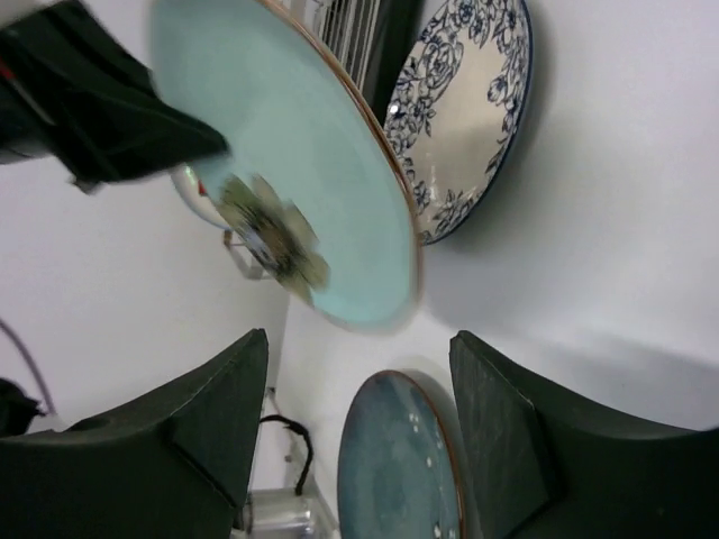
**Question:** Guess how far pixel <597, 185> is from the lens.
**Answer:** About 25 cm

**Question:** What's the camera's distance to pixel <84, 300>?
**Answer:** About 77 cm

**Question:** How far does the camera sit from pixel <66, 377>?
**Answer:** About 78 cm

